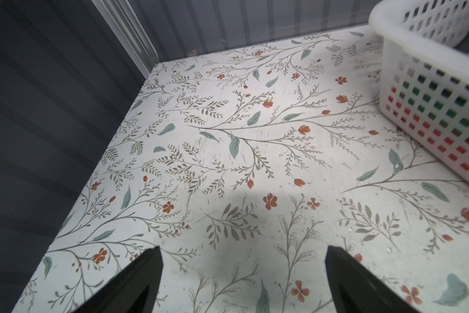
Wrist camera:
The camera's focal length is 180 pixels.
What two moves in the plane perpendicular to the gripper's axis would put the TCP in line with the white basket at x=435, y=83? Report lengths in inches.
Right 6.1 inches, then up 2.9 inches.

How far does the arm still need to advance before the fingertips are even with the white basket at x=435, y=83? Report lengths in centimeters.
8.7 centimeters.

